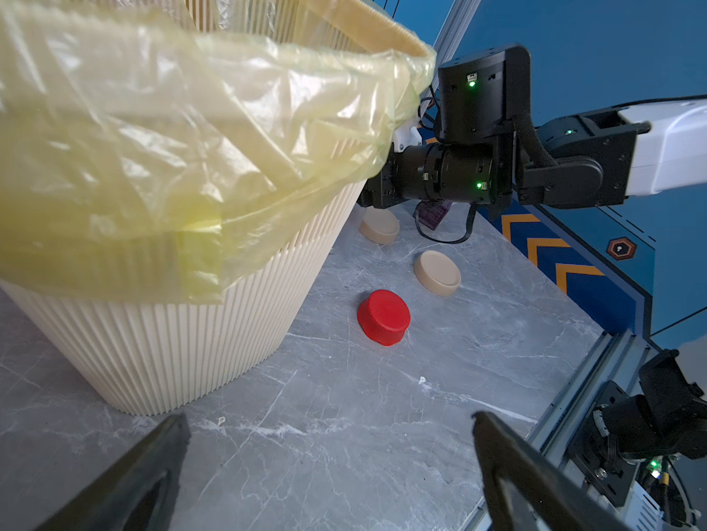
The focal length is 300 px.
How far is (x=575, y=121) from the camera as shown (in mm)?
277

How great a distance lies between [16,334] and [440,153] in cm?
44.2

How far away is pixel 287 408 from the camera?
30.9 centimetres

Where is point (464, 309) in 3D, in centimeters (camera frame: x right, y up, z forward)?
(18.2, -6.8, 50.9)

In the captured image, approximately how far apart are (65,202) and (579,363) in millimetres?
680

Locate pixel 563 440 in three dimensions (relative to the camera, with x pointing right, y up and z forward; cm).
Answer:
(28.1, -22.0, 42.4)

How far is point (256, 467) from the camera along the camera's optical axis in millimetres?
269

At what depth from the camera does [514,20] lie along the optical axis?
2.276 ft

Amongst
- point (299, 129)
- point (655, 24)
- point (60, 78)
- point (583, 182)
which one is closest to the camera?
point (60, 78)

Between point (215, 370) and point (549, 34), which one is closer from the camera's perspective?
point (215, 370)

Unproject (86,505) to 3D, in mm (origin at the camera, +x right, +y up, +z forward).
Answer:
(-55, -46, 58)

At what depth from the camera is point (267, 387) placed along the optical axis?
0.314 meters

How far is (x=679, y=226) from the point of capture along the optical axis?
0.581 meters

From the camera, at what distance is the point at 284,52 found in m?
0.075

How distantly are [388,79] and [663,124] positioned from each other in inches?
10.09

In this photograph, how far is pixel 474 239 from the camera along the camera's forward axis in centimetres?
66.2

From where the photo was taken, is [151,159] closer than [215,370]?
Yes

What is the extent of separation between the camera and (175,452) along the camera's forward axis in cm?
8.5

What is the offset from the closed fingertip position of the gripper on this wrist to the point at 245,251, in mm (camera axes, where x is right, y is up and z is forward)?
(-38, 54, 22)

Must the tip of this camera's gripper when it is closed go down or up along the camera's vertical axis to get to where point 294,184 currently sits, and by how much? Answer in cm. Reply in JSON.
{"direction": "up", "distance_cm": 7.2}

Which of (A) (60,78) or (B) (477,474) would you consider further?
(B) (477,474)

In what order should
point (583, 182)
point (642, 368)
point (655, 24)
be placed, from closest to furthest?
point (583, 182)
point (642, 368)
point (655, 24)

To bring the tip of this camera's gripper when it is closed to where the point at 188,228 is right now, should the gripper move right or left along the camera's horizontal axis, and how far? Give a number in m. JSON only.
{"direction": "left", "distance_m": 0.043}

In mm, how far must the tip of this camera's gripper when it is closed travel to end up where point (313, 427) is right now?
241

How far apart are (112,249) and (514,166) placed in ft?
0.995

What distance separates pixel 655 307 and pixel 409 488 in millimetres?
639

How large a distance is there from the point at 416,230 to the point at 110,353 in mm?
527
